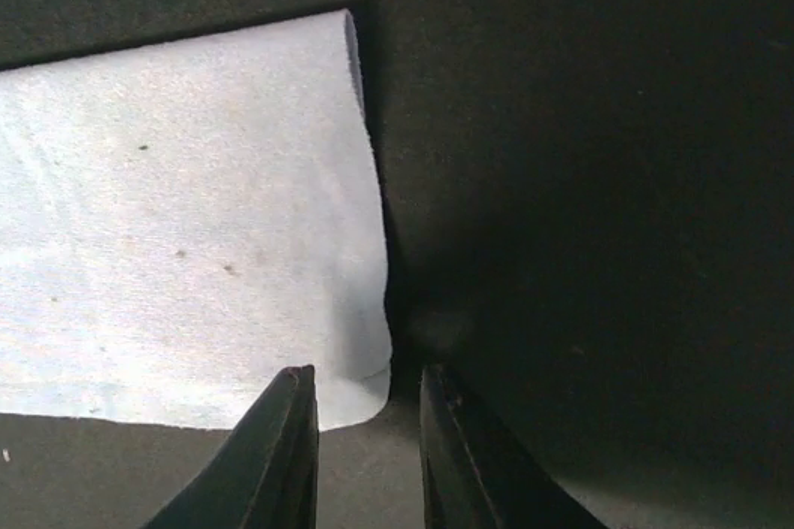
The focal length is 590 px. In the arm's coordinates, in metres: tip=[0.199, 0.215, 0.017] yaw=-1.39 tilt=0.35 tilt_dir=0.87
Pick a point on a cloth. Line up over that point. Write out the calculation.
Cloth: at (122, 235)
Where the gripper would land: (380, 368)
Offset right in the picture ≈ -0.051 m
Offset up in the picture ≈ 0.022 m
Picture right, in the arm's axes = (cos(yaw), sin(yaw)) = (cos(-1.39), sin(-1.39)) = (0.180, -0.984)
Picture up, in the arm's axes = (-sin(yaw), cos(yaw)) = (0.984, 0.180)
Move = offset right · picture right + offset up · picture up = -0.051 · (0.180, -0.984) + 0.022 · (0.984, 0.180) = (0.012, 0.054) m
Target = tip + move = (0.199, 0.215) + (0.012, 0.054) = (0.211, 0.269) m
Length of the move = √(0.012² + 0.054²) = 0.055 m
Lined up to begin with (within 0.02 m)? 0.055 ≥ 0.02, so no
